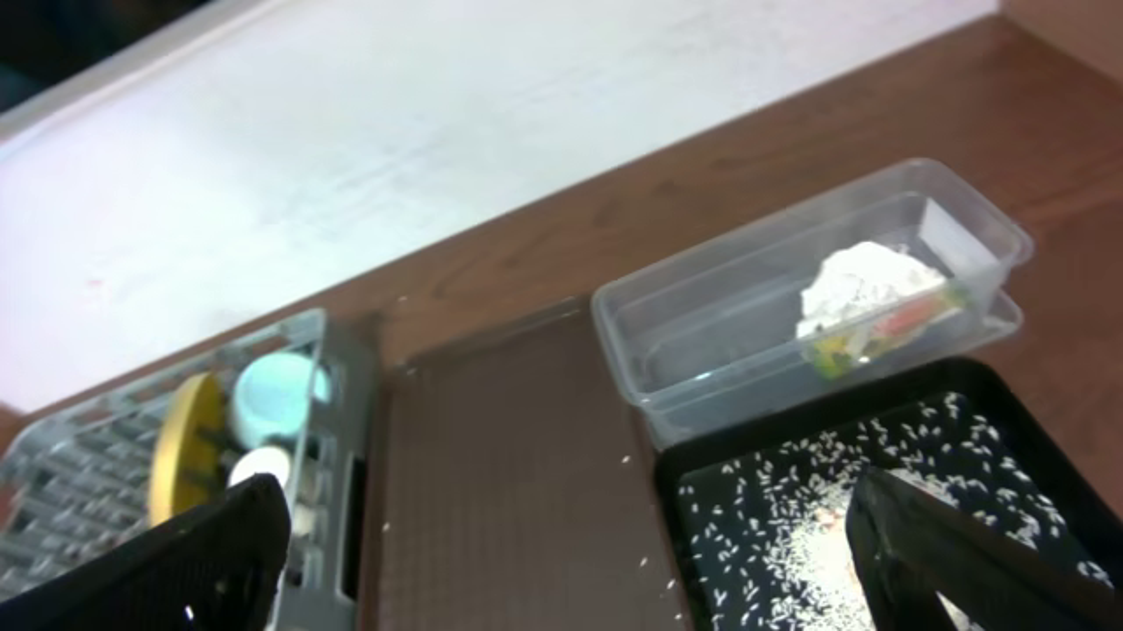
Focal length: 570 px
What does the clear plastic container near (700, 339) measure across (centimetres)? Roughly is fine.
16

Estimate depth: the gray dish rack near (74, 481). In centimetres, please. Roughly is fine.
78

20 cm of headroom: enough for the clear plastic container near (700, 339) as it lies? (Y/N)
Y

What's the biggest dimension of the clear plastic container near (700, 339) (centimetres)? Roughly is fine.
32

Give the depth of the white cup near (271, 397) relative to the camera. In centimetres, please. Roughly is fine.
61

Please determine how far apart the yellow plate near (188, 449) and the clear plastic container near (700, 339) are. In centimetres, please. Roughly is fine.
51

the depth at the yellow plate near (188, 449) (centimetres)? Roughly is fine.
55

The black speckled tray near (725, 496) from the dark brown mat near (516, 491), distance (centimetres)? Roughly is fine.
20

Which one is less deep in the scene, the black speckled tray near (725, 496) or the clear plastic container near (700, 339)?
black speckled tray

